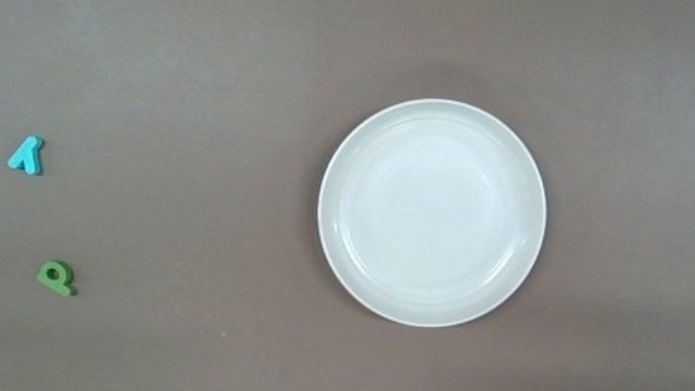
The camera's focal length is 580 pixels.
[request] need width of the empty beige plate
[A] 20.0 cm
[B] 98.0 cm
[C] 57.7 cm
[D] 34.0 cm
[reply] [A] 20.0 cm
